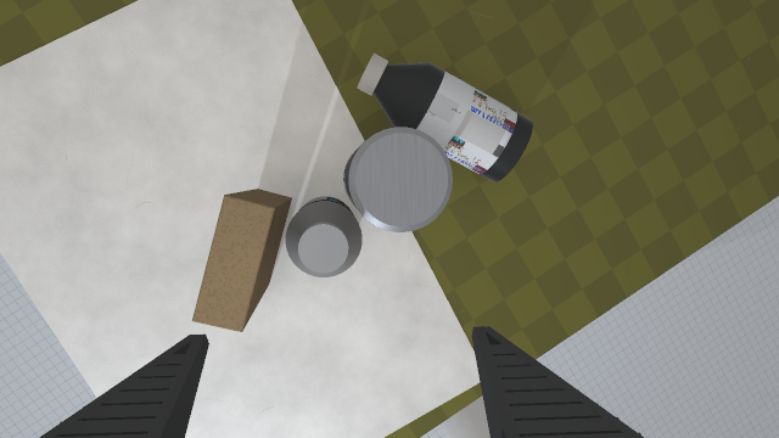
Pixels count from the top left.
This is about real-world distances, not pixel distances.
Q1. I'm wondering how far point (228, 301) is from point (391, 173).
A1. 12.4 cm

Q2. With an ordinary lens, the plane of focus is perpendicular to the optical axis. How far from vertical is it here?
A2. 81 degrees

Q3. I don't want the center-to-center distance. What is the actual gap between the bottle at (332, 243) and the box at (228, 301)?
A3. 0.7 cm

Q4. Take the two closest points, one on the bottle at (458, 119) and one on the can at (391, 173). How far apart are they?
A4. 0.7 cm

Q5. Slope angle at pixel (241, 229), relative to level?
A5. 0 degrees

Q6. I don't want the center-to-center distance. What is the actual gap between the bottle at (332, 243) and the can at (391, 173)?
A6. 0.5 cm

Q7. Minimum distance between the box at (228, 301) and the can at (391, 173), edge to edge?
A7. 4.5 cm

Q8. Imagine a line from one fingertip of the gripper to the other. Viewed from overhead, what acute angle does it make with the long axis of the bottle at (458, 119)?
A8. 28 degrees

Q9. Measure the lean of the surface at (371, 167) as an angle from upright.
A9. 90 degrees

